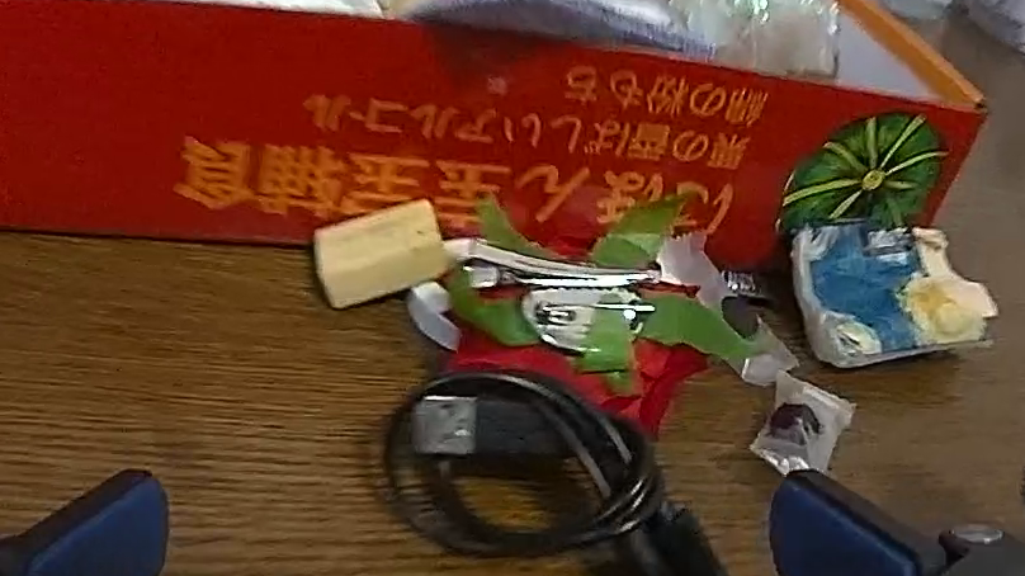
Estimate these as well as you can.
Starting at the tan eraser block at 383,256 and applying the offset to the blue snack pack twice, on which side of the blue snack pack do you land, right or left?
right

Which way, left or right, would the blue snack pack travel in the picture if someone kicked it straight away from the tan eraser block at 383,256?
right

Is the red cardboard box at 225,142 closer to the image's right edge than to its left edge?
no

